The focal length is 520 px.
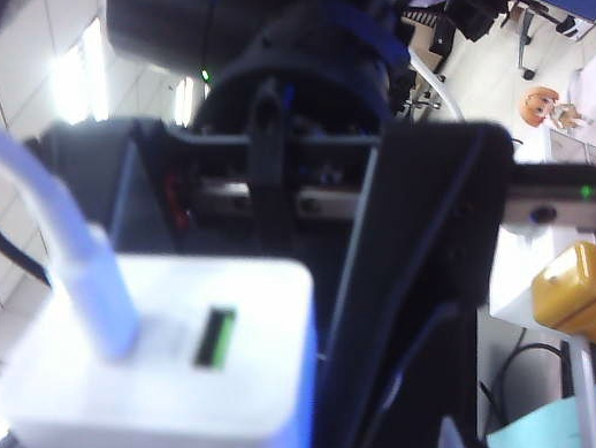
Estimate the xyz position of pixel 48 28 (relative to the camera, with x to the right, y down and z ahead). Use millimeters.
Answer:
(-1423, -1119, 2955)

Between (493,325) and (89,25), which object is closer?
(493,325)

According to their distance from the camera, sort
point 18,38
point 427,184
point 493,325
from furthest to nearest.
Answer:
point 18,38 > point 493,325 > point 427,184

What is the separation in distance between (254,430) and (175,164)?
0.339 feet

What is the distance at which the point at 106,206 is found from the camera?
0.129 meters

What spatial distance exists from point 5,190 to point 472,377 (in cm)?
318.5

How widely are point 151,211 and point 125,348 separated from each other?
7.5 cm

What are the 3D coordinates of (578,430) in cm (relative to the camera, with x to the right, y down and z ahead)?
(24.4, 18.0, 46.5)

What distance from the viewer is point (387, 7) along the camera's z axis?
21.5 centimetres

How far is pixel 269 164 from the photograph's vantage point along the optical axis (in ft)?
0.463

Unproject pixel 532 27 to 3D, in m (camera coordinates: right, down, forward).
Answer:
(1.332, -1.121, 2.982)

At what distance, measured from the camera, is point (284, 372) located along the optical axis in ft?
0.236

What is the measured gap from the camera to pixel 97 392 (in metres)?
0.070

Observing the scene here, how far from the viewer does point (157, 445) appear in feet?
0.224

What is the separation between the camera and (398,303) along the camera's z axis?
4.18 inches

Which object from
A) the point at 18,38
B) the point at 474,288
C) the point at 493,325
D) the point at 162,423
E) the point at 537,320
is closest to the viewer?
the point at 162,423

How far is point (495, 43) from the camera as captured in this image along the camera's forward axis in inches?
135.72

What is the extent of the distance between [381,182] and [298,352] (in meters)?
0.052

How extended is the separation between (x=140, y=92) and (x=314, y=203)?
4447 mm

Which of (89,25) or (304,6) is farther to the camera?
(89,25)

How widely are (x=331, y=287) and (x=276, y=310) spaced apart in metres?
0.080

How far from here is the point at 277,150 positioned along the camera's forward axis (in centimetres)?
14.1

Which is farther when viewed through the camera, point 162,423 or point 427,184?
point 427,184
